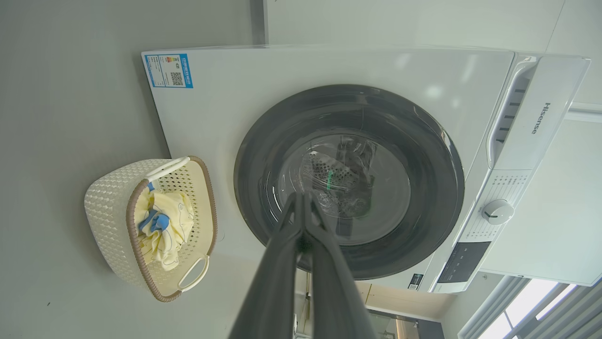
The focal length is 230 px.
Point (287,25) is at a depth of 0.798 m.
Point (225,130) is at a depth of 0.495 m.
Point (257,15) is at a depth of 0.843 m.
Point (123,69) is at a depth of 0.485 m.
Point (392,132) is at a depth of 0.423 m.
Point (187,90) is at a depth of 0.463 m.
